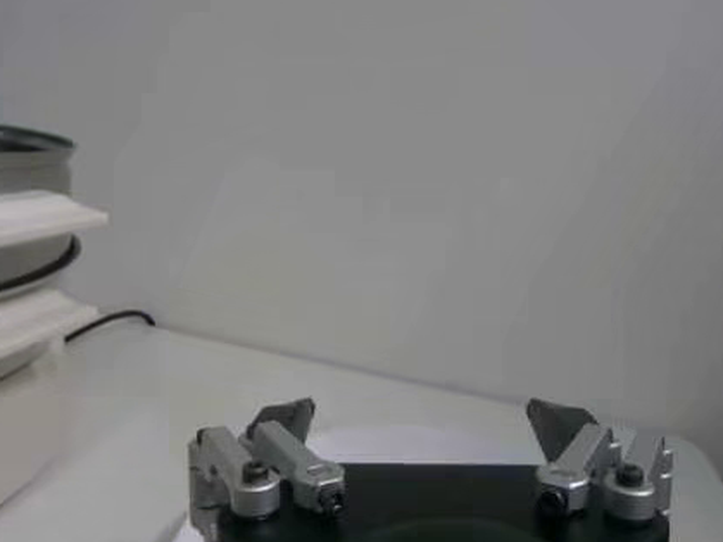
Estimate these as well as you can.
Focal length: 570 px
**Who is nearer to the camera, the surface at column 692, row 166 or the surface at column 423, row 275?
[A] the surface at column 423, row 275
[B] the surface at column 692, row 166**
[B]

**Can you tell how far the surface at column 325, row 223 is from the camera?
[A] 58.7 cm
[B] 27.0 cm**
[A]

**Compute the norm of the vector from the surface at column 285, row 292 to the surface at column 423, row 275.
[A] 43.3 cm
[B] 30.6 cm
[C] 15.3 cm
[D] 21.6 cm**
[C]

